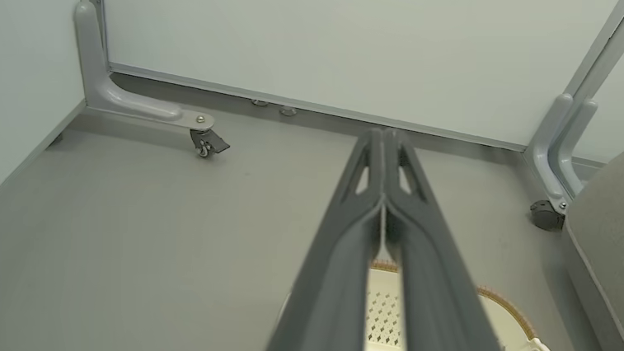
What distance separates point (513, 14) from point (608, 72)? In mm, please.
approximately 276 mm
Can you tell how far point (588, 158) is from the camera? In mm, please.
approximately 937 mm
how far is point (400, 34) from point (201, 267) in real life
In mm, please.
approximately 535 mm
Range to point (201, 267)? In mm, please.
approximately 644 mm
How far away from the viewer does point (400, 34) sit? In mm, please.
approximately 750 mm
